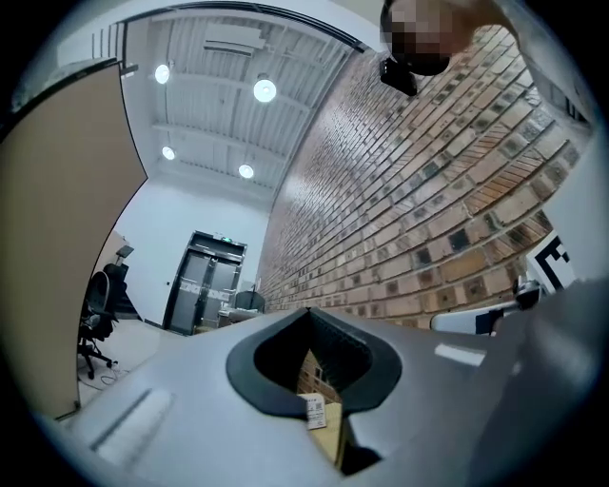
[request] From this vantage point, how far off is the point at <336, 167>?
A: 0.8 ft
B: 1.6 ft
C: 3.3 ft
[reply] C: 3.3 ft
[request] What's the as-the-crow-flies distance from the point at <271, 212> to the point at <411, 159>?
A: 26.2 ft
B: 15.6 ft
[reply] B: 15.6 ft
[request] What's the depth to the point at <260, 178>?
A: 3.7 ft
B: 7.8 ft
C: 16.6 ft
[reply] C: 16.6 ft
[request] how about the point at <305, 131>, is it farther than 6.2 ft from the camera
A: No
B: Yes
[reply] B: Yes
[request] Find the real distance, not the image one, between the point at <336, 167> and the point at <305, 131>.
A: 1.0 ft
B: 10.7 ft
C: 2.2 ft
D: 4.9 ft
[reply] B: 10.7 ft
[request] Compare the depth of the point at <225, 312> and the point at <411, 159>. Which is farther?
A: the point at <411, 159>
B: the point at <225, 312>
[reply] B: the point at <225, 312>
